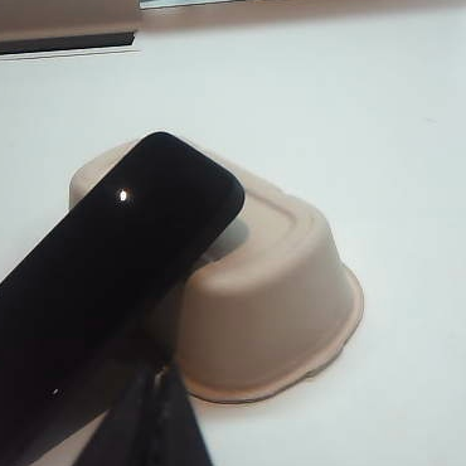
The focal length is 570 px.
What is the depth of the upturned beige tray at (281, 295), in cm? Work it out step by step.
Real size ≈ 10.3 cm
Edges: (229, 402), (291, 196)
Size in the image = sqrt((291 - 229)^2 + (402 - 196)^2) = 215 px
Depth = focal length * real size / size in the image = 570 * 10.3 / 215 = 27.3 cm
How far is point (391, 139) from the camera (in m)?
0.436
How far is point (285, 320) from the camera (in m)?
0.258
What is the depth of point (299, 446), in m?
0.235
